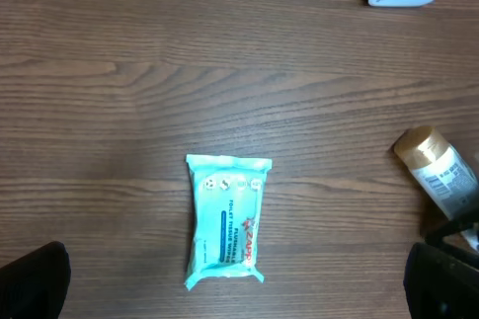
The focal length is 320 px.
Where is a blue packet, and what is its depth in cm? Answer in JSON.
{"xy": [226, 176], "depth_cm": 31.9}
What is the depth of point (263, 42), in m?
0.36
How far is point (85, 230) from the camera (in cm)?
31.9
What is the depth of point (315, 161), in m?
0.36
